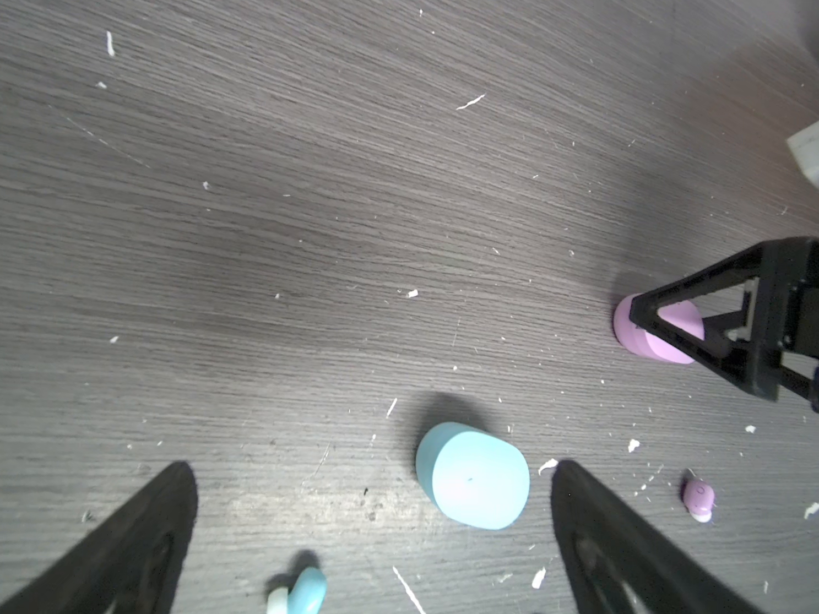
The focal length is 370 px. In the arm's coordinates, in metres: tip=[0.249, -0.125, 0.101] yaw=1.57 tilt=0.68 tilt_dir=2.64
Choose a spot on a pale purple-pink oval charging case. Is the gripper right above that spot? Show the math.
Pale purple-pink oval charging case: pixel (650, 342)
Going straight down, the gripper lands at: (299, 409)
Offset right in the image ≈ 0.213 m
Offset up in the image ≈ 0.026 m
Image right, in the arm's axes = (cos(yaw), sin(yaw)) = (cos(1.57), sin(1.57)) = (0.001, 1.000)
Image up, in the arm's axes = (-sin(yaw), cos(yaw)) = (-1.000, 0.001)
Move = offset right * image right + offset up * image up = 0.213 * (0.001, 1.000) + 0.026 * (-1.000, 0.001) = (-0.026, 0.213) m
Target = tip + move = (0.249, -0.125) + (-0.026, 0.213) = (0.223, 0.088) m
Length of the move = sqrt((-0.026)^2 + 0.213^2) = 0.215 m
Lined up (within 0.02 m)? 0.215 >= 0.02, so no
